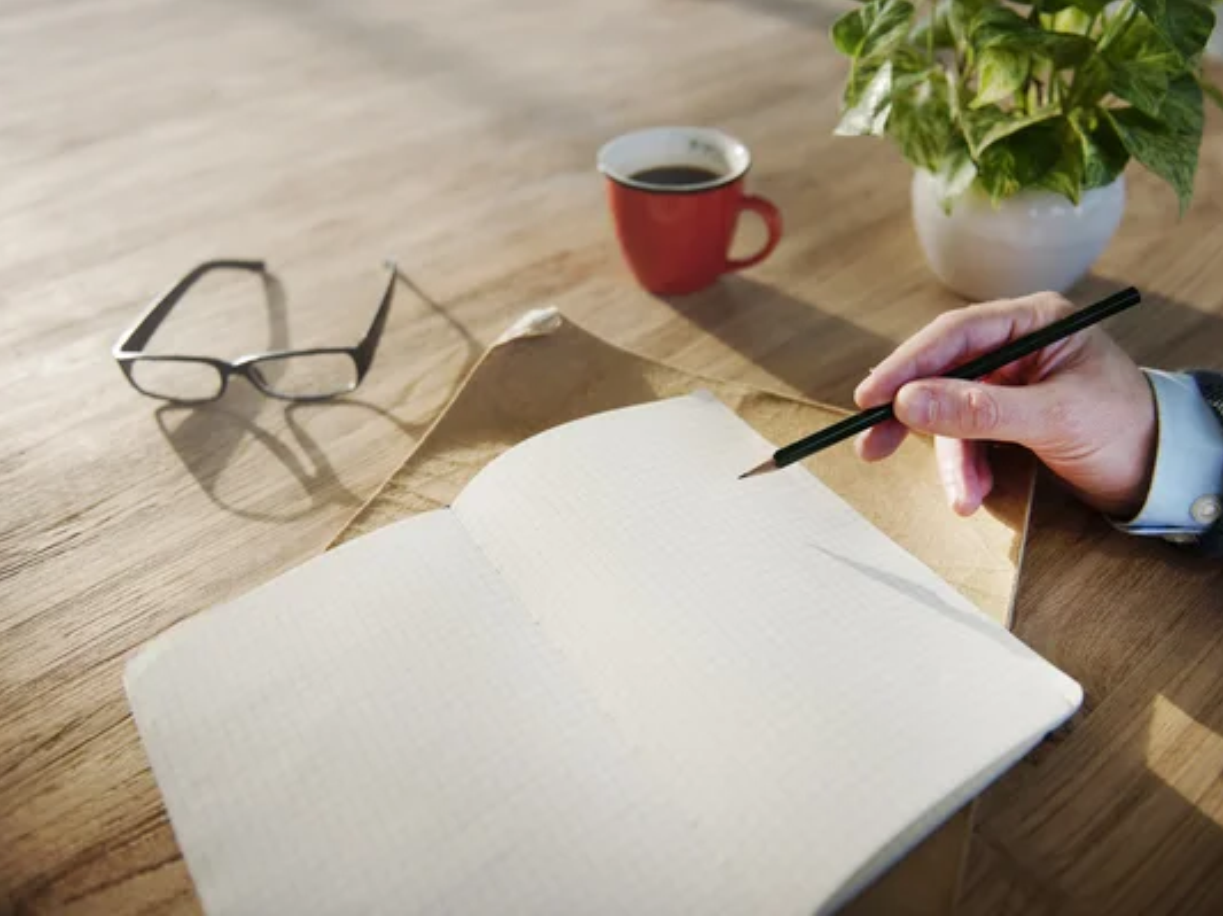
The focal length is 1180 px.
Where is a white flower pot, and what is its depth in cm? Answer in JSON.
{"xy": [1013, 237], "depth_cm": 59.2}
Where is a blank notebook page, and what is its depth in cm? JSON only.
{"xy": [758, 643], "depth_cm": 42.1}
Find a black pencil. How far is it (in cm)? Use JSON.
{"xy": [955, 375], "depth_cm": 49.9}
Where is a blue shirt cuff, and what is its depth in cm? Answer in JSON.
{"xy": [1182, 462], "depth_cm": 49.7}
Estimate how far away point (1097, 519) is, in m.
0.511
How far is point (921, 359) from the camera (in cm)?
50.7
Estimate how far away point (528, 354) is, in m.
0.566
